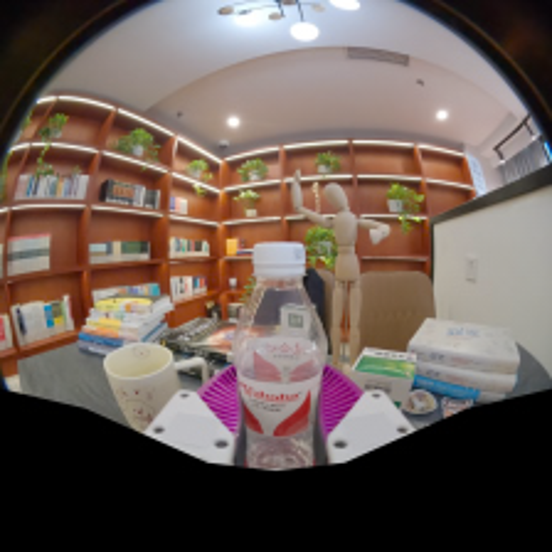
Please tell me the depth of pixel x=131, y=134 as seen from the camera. It's about 1156 mm away.
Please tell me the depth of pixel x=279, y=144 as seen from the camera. It's about 2161 mm away.
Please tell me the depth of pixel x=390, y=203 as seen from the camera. It's about 1834 mm away.
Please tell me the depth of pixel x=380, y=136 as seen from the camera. It's about 1815 mm away.
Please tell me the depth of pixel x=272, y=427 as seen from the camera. It's about 104 mm away.
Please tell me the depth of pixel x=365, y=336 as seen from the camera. It's about 841 mm away.
